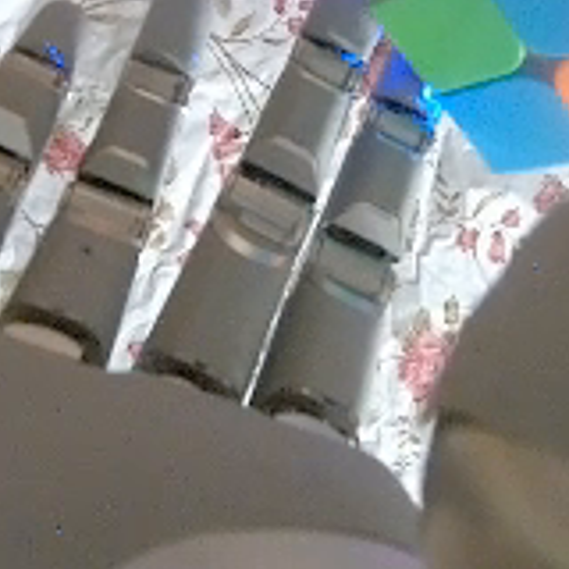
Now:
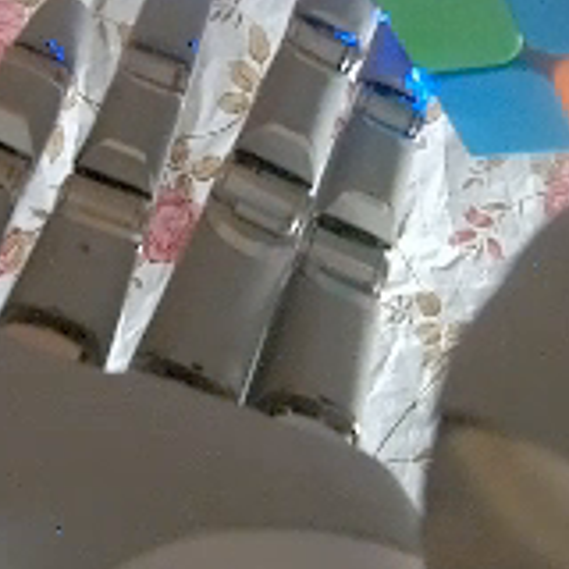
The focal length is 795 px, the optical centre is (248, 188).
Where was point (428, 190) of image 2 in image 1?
hidden
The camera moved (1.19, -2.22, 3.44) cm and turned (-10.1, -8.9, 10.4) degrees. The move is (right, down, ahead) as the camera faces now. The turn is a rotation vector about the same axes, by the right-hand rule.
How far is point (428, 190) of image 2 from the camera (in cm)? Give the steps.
Same point in image 1: hidden, so can't triangulate
Depth by eye: about 61.9 cm
